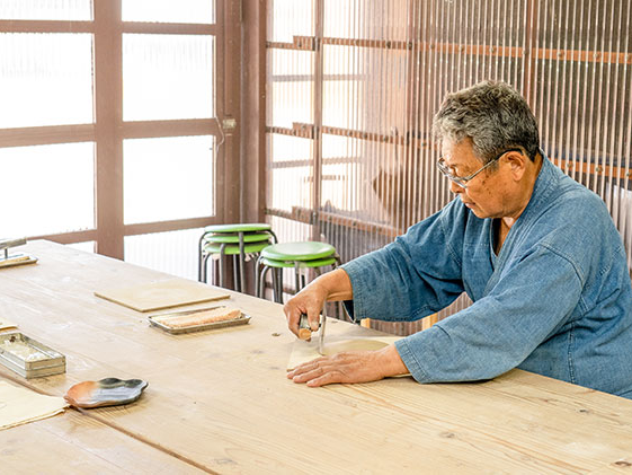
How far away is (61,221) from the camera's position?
446cm

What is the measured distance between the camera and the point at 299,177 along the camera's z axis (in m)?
4.75

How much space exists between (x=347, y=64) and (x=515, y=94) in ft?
7.90

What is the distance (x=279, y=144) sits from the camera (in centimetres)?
485

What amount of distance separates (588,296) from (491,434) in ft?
1.62

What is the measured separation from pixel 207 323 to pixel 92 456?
76 cm

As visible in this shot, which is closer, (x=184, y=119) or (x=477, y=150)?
(x=477, y=150)

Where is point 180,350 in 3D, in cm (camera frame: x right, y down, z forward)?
(-29, 24, 212)

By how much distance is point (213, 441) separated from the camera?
161cm

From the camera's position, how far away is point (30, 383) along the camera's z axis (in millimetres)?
1905

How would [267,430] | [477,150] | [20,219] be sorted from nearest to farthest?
[267,430]
[477,150]
[20,219]

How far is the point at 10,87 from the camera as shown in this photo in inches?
166

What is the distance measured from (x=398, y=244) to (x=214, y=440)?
918mm

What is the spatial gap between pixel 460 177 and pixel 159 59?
2878 mm

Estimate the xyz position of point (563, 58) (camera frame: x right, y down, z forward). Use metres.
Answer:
(0.87, -0.63, 3.46)

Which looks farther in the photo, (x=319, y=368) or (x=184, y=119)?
(x=184, y=119)

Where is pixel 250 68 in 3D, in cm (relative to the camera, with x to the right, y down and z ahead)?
(-32, -84, 490)

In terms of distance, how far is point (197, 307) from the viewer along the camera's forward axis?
8.09ft

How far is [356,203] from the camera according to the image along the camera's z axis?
4.45 meters

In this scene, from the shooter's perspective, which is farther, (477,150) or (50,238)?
(50,238)

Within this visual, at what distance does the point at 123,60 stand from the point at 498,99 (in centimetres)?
286

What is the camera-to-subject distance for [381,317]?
2.39m

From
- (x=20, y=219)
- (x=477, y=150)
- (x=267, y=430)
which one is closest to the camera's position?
(x=267, y=430)
